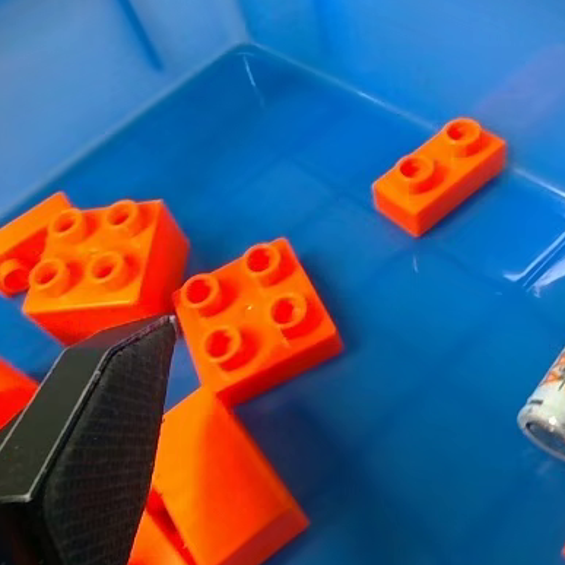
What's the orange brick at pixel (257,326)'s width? Roughly 3 centimeters.
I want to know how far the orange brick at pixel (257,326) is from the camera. Roughly 13 centimeters.
